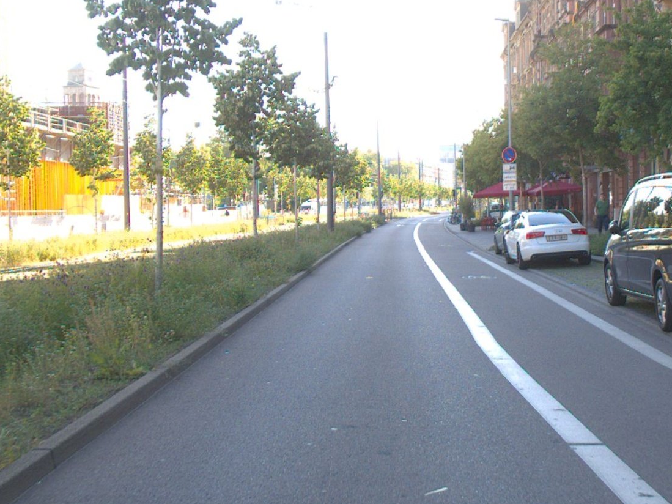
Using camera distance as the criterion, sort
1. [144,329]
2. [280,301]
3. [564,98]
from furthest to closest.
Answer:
[564,98] > [280,301] > [144,329]

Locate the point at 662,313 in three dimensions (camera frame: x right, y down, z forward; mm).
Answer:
(4299, 776, 12767)

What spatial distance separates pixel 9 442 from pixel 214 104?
19.7 m

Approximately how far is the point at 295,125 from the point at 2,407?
27.0 m

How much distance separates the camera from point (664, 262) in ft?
40.9

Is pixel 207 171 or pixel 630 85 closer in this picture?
pixel 630 85

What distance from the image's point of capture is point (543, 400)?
25.2ft

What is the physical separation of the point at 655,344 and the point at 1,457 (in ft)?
24.3

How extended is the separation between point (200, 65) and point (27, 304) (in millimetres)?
5302

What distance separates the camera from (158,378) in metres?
8.41

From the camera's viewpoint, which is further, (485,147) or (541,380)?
(485,147)

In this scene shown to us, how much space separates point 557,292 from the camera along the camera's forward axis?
16.9 meters

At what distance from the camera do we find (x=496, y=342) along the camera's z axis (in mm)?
11109

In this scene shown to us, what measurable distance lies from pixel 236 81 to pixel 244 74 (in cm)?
25

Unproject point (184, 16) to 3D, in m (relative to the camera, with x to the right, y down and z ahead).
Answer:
(-2.20, -3.28, 14.53)

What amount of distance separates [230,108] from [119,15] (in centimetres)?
993

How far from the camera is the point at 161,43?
13942 millimetres

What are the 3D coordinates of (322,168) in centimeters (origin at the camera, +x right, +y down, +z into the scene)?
(-59, -352, 4356)

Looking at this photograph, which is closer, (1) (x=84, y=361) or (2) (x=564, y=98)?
(1) (x=84, y=361)

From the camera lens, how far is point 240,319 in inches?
499

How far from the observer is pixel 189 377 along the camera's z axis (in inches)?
339

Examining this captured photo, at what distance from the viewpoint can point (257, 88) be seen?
23.7 m

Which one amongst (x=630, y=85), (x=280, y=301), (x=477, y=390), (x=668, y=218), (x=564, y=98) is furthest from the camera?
(x=564, y=98)
